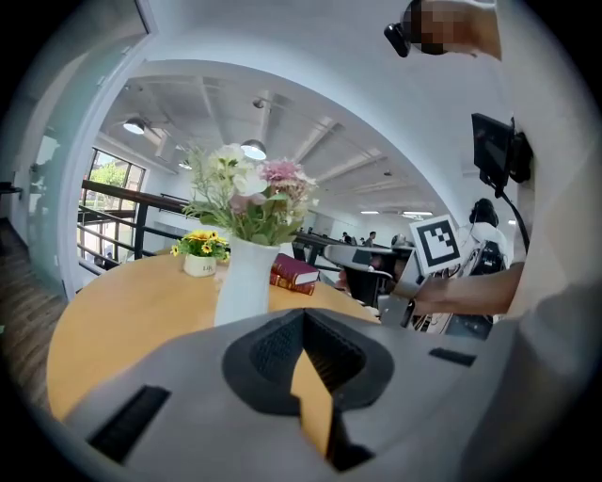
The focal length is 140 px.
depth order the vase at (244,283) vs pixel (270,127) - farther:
pixel (270,127)
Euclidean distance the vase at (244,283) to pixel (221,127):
5.17 m
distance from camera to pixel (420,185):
1.55 m
